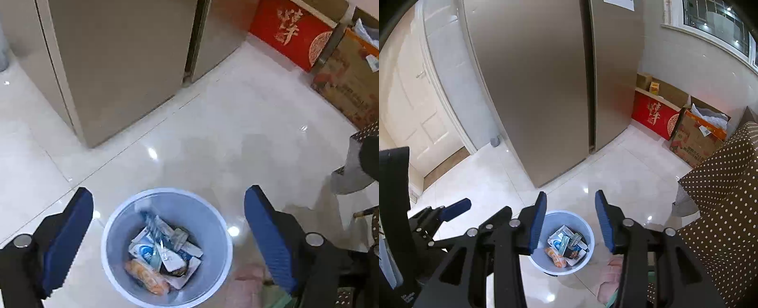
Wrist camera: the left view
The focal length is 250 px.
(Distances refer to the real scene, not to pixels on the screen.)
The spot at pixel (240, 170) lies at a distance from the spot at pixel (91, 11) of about 646 millimeters.
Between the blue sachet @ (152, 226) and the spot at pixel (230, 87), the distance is 657 millimeters.
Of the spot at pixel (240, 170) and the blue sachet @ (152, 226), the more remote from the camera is the spot at pixel (240, 170).
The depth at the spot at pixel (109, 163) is 757 millimeters.
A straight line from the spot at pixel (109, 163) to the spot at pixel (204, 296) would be 498 millimeters long.
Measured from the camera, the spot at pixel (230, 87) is 1003 millimeters away.
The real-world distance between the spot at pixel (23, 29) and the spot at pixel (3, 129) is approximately 413 millimeters.
